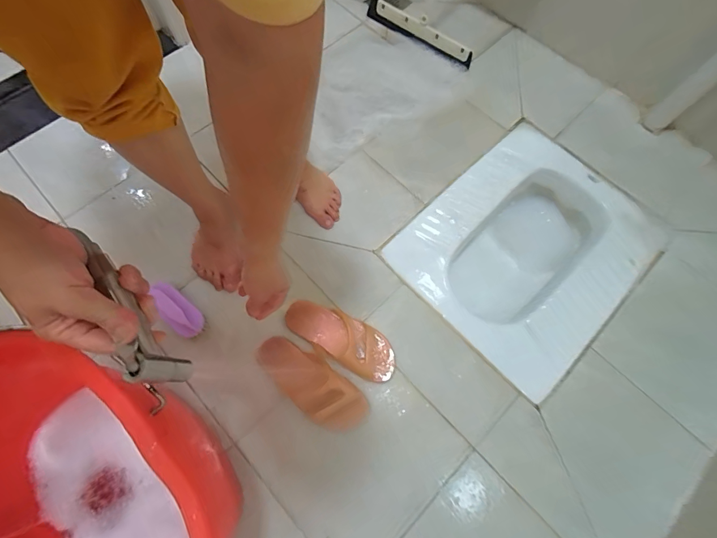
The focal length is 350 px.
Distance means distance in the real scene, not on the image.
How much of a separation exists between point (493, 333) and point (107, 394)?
0.63 m

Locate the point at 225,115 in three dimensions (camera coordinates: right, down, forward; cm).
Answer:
(-10.2, -11.8, 26.6)

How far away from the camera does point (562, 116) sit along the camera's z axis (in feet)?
2.88

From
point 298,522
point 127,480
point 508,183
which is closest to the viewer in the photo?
point 127,480

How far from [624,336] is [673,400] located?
0.13 m

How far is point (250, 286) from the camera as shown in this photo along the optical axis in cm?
40.6

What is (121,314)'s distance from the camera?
26.7 centimetres

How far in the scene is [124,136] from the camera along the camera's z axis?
0.50m

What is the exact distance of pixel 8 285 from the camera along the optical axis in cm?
24.5

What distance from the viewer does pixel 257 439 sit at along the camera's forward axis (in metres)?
0.61

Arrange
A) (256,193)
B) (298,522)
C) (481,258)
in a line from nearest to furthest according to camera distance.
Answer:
(256,193) → (298,522) → (481,258)

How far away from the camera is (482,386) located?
0.65 m

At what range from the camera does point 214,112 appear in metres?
0.27

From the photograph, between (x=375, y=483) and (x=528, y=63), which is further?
(x=528, y=63)

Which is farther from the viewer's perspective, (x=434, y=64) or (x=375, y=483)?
(x=434, y=64)

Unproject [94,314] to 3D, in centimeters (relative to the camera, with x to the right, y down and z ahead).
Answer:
(-19.8, 3.4, 26.0)

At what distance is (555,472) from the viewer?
617mm

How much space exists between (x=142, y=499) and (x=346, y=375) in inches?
13.80

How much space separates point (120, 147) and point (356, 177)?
0.45m

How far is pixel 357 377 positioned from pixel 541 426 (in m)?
0.35

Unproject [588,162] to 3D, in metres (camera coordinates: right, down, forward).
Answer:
(0.550, -0.254, 0.826)

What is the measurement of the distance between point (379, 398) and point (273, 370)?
7.98 inches

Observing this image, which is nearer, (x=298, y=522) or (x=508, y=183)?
(x=298, y=522)
